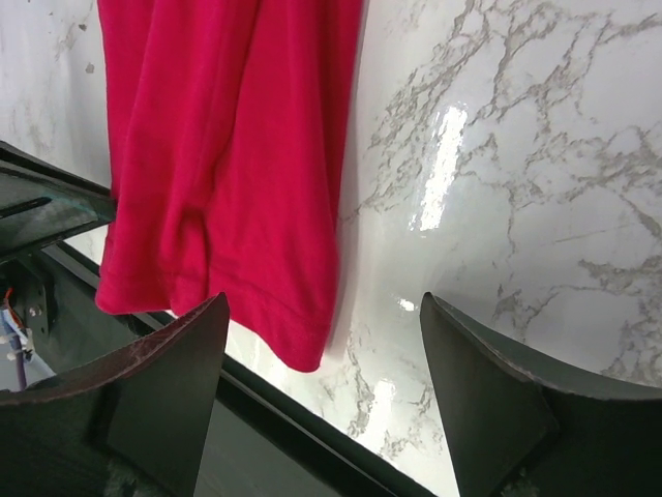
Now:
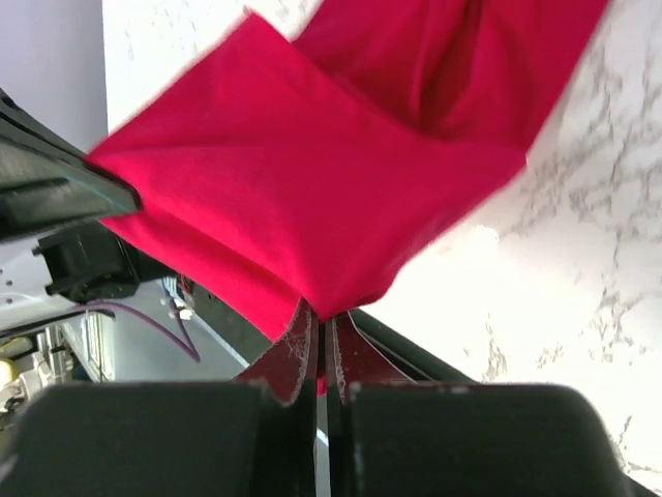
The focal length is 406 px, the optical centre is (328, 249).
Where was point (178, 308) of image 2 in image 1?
[22, 346]
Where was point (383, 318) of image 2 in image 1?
[227, 348]
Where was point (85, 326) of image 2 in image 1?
out of view
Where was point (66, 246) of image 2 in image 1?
out of view
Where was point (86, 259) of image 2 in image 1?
out of view
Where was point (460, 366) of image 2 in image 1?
[323, 412]
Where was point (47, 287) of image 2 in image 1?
out of view
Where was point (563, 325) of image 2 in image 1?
hidden
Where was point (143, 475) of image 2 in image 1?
on the gripper
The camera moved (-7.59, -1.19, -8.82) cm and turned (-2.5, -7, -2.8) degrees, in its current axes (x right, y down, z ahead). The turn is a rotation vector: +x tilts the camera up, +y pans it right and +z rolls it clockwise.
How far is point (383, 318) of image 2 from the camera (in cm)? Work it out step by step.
Match in image 1: (227, 348)
Lens distortion: small
Without the rotation = (227, 348) rotated by (2.5, 7, 2.8) degrees = (275, 324)
Parallax in x = 275 - 383 = -108 px
Pixels from centre = 275 - 328 = -53 px
Depth = (focal length · move right - pixels from centre · move ahead) / parallax = (406 · (-7.59) - (-53) · (-8.82)) / (-108) = (-3081.54 - 467.46) / (-108) = -3549 / (-108) = 32.9 cm
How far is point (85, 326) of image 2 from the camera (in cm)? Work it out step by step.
Match in image 1: out of view, so can't triangulate
Depth ≈ 94.9 cm
